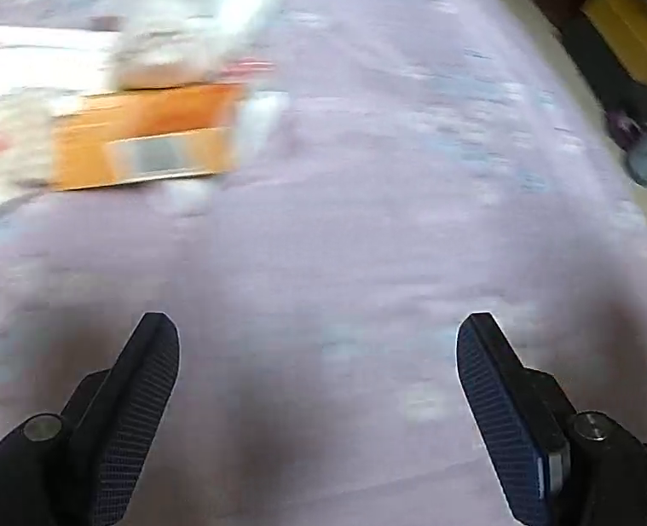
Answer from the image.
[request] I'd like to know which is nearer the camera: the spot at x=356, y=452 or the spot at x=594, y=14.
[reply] spot at x=356, y=452
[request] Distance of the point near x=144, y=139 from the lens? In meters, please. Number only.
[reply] 0.227
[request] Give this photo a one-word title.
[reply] Reaching
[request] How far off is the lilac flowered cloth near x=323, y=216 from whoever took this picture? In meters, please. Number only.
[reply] 0.295
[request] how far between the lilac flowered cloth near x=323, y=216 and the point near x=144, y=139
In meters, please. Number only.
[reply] 0.111
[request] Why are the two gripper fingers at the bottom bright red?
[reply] The gripper fingers are black, not bright red.
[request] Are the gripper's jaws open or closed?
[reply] Open, with nothing between them
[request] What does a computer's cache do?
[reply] It keeps recently or often used data close at hand so it can be fetched faster.
